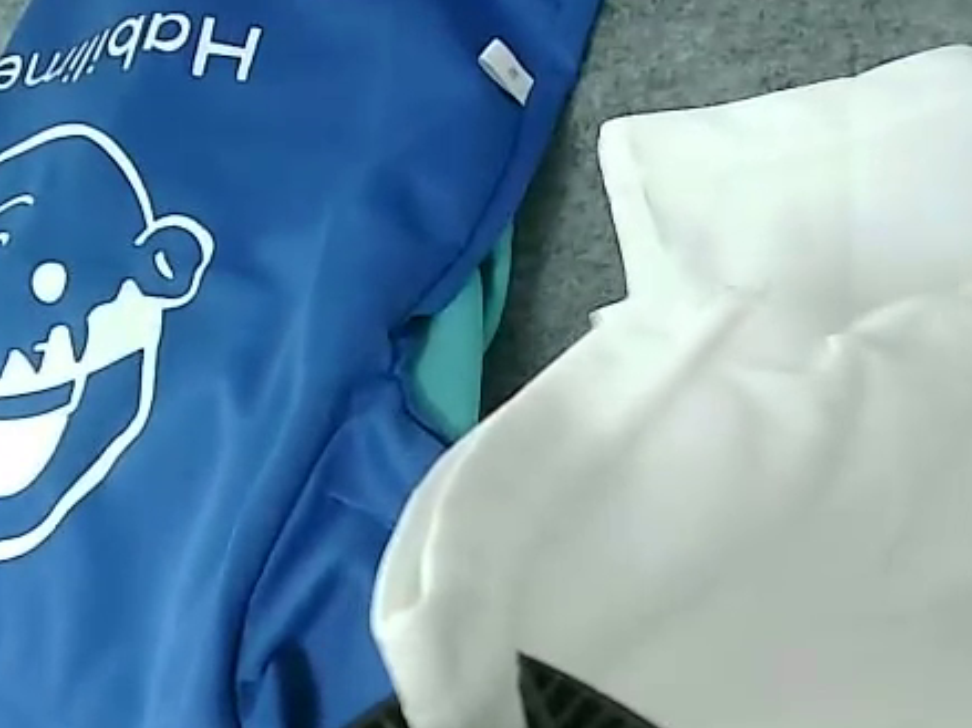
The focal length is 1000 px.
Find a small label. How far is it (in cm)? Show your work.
Position in the image: (503, 65)
Edge pixels: (485, 48), (530, 93)
Span in the image = sqrt((530 - 485)^2 + (93 - 48)^2) = 64 px
True span: about 1.8 cm
Distance from the camera = focal length * true span / span in the image = 1000 * 1.8 / 64 = 28.1 cm
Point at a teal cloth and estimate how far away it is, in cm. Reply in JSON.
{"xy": [448, 368], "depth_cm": 24.1}
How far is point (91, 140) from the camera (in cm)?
29.5
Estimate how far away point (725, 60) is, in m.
0.286
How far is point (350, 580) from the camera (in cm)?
22.3
